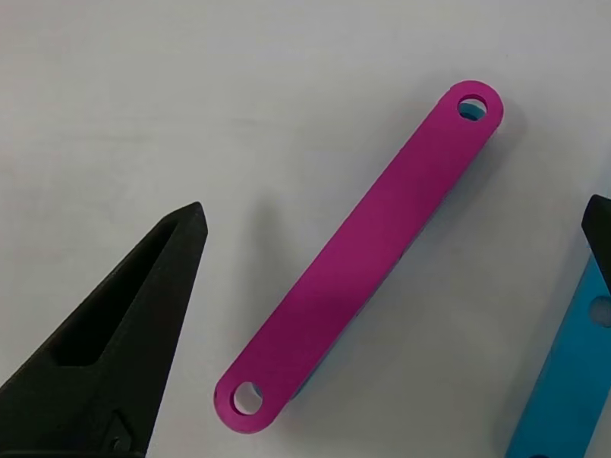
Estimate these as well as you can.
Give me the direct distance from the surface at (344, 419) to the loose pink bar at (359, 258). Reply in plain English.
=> Between the surface at (344, 419) and the loose pink bar at (359, 258), the distance is 50 mm.
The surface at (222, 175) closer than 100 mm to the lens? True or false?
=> false
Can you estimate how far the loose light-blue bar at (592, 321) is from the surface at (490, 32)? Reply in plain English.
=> In the real scene, the surface at (490, 32) and the loose light-blue bar at (592, 321) are separated by 105 mm, point to point.
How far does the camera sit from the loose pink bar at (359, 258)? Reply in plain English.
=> From where the picture was taken, the loose pink bar at (359, 258) is about 151 mm away.
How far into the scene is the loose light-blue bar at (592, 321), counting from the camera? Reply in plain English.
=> The distance from the camera to the loose light-blue bar at (592, 321) is 138 mm.
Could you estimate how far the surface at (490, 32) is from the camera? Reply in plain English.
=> The camera sees the surface at (490, 32) at a depth of 172 mm.
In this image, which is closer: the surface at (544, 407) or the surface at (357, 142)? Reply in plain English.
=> Of the surface at (544, 407) and the surface at (357, 142), the shallower in depth is the surface at (544, 407).
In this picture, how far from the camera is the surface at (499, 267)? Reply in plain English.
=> Relative to the camera, the surface at (499, 267) sits at a depth of 153 mm.
